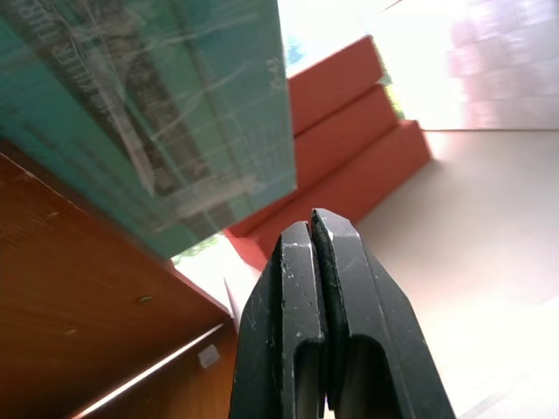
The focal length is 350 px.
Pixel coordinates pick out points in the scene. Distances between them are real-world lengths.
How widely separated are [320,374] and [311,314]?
0.012m

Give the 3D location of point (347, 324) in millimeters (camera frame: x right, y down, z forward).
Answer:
(12, 20, 60)

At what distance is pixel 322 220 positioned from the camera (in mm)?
86

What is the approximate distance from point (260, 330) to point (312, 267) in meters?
0.017

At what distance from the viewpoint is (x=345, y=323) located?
0.199ft

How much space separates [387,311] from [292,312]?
1.8 centimetres

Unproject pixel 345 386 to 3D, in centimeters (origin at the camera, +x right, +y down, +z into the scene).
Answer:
(1.2, 3.3, 6.4)

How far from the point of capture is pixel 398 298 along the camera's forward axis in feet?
0.221

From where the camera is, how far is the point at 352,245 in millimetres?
76

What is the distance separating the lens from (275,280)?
7.2cm

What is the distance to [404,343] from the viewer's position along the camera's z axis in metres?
0.060

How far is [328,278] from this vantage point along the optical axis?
7.0 cm

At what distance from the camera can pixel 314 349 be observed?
2.36 inches

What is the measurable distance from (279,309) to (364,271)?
1.9 centimetres

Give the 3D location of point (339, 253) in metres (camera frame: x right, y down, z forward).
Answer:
(0.013, 0.009, 0.073)

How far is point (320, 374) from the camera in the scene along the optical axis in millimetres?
64
